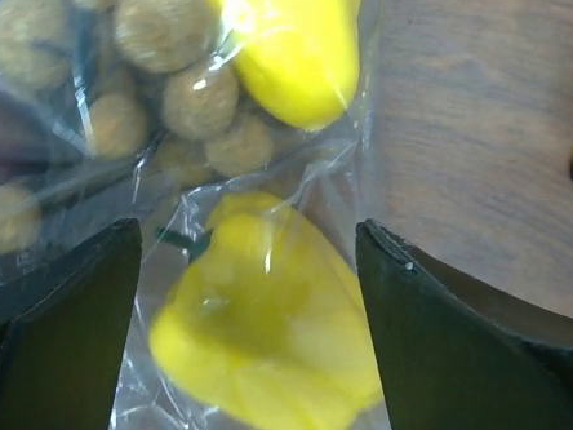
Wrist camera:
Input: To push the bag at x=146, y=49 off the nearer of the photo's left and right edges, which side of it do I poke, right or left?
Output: right
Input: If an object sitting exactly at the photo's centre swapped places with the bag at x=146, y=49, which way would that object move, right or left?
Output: left
